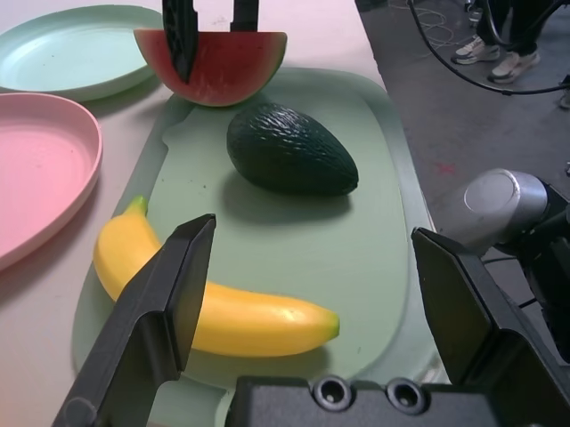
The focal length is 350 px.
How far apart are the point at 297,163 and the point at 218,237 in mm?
75

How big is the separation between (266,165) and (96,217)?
0.134m

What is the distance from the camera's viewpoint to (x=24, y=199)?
264 millimetres

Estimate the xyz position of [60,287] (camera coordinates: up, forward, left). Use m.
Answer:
(-0.046, 0.223, 0.143)

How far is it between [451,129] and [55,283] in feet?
4.701

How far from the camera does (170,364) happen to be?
3.44 inches

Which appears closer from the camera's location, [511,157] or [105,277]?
[105,277]

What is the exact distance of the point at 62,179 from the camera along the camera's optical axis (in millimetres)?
278

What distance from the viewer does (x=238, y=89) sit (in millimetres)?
315

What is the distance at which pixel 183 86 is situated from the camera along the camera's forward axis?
1.018 ft

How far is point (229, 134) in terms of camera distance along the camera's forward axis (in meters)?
0.244

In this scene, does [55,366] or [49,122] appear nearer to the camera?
[55,366]

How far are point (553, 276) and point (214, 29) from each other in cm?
49.2

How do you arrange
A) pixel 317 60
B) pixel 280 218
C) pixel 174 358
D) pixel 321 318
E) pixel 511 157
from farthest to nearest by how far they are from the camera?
pixel 511 157 → pixel 317 60 → pixel 280 218 → pixel 321 318 → pixel 174 358

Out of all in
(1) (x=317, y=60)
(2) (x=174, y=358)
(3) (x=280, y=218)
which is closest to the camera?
(2) (x=174, y=358)

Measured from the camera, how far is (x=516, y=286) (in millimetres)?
981

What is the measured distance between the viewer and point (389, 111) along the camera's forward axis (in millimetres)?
331

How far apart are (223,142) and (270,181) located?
0.089 m

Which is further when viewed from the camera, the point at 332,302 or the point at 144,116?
the point at 144,116

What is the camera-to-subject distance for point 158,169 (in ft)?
0.956

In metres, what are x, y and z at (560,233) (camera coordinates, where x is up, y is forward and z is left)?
(-0.020, 0.385, -0.304)

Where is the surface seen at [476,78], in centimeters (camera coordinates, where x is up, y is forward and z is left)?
(61.2, 156.2, -85.9)

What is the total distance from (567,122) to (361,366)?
1608mm
